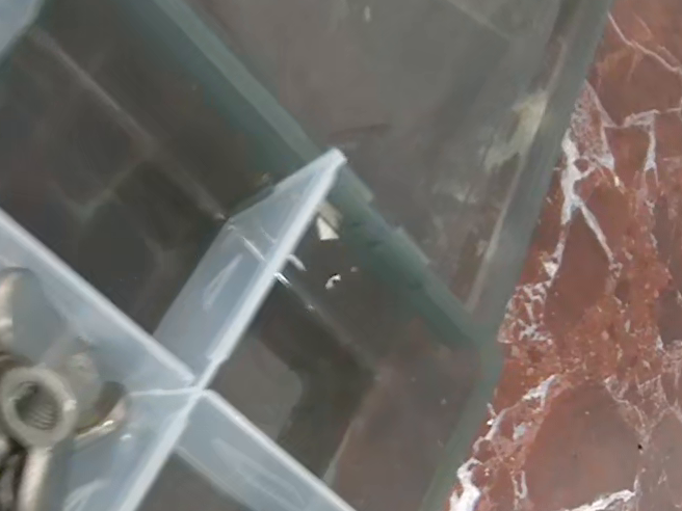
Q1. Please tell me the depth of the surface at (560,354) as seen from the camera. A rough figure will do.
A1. 30 centimeters

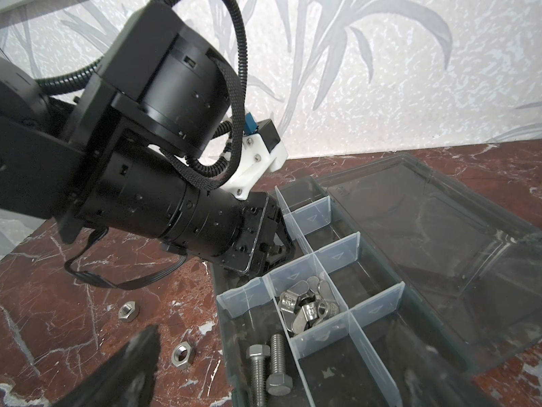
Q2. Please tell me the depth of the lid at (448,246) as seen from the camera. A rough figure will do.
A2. 31 centimeters

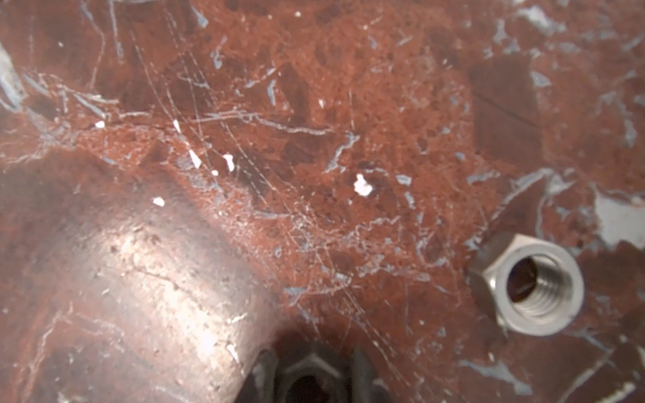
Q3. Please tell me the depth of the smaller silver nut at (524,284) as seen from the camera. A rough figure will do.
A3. 10 centimeters

